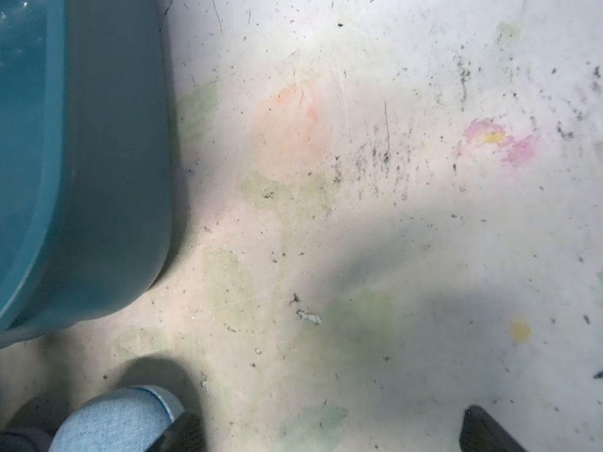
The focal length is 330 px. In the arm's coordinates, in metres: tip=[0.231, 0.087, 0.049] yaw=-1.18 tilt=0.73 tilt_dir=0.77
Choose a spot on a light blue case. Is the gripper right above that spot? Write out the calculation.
Light blue case: pixel (107, 444)
Where the gripper would land: (354, 389)
Gap right in the image ~ -0.093 m
Gap up in the image ~ -0.020 m
Image right, in the arm's axes = (cos(yaw), sin(yaw)) = (cos(-1.18), sin(-1.18)) = (0.381, -0.925)
Image up, in the arm's axes = (-sin(yaw), cos(yaw)) = (0.925, 0.381)
Move = gap right * image right + gap up * image up = -0.093 * (0.381, -0.925) + (-0.020) * (0.925, 0.381) = (-0.054, 0.078) m
Target = tip + move = (0.231, 0.087) + (-0.054, 0.078) = (0.177, 0.165) m
Length of the move = sqrt((-0.054)**2 + 0.078**2) = 0.095 m
Lined up (within 0.02 m)? 0.095 >= 0.02, so no
